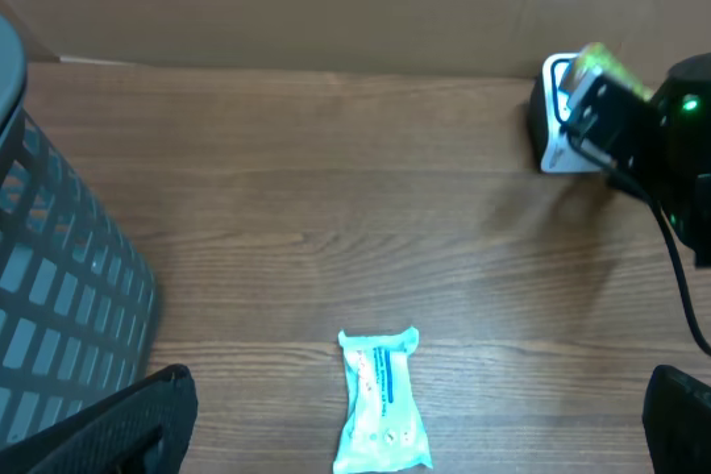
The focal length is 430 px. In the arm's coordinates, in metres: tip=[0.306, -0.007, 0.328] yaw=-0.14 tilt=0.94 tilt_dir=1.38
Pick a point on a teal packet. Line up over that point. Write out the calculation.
Teal packet: at (382, 447)
Spot straight below the gripper: (382, 441)
Gap right in the picture ≈ 0.000 m
Gap up in the picture ≈ -0.004 m
Picture right, in the arm's axes = (cos(yaw), sin(yaw)) = (cos(-0.14), sin(-0.14)) = (0.990, -0.140)
Picture up, in the arm's axes = (-sin(yaw), cos(yaw)) = (0.140, 0.990)
Move = gap right × picture right + gap up × picture up = 0.000 × (0.990, -0.140) + (-0.004) × (0.140, 0.990) = (-0.001, -0.004) m
New position = tip + move = (0.306, -0.007) + (-0.001, -0.004) = (0.305, -0.011) m
Length of the move = √((-0.001)² + (-0.004)²) = 0.004 m
Already lined up (within 0.02 m)? 0.004 < 0.02, so yes
